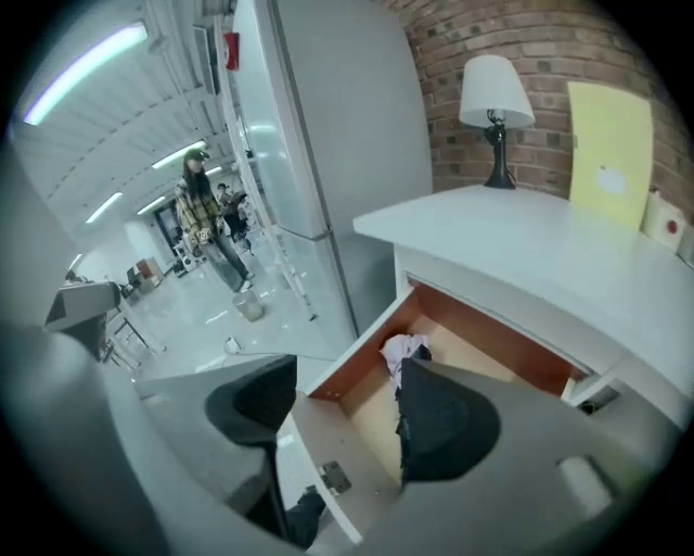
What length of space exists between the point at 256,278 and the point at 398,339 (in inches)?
80.25

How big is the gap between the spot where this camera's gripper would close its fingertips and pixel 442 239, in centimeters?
13.1

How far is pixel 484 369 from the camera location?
0.216m

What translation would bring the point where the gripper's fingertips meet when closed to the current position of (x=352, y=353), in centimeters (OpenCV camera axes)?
(1.6, 7.3, 15.4)

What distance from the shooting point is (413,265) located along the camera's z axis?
236 mm

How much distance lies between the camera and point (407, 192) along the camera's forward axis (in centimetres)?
50.0

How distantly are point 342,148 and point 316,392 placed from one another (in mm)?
512

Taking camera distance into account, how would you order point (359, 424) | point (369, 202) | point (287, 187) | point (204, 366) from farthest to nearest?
point (204, 366), point (369, 202), point (287, 187), point (359, 424)

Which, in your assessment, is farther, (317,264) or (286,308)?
(286,308)

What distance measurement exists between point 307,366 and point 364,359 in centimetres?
72.1

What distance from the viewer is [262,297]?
153.0 centimetres

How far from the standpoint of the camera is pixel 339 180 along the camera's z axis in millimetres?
355

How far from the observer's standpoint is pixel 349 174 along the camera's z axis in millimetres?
363

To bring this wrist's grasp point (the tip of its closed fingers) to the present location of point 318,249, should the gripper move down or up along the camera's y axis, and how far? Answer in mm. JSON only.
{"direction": "up", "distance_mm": 123}

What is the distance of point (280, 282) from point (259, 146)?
56.40 inches

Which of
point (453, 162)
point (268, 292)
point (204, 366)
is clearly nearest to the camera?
point (453, 162)

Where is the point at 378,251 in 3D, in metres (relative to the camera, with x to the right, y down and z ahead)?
(0.100, -0.086, 0.514)

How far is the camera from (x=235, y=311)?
1.427 meters

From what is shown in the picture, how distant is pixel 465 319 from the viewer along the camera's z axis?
225 millimetres

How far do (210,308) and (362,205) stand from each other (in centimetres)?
205.6

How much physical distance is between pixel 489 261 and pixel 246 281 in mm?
2218

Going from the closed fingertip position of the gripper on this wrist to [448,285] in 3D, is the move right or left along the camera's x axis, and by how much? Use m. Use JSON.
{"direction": "right", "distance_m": 0.140}

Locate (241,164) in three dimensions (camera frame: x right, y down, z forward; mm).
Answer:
(-493, -527, 589)

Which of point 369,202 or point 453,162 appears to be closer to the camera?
point 369,202

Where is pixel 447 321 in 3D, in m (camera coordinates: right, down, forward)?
(0.189, 0.083, 0.278)

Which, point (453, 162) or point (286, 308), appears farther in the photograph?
point (286, 308)

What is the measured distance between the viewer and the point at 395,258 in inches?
10.25
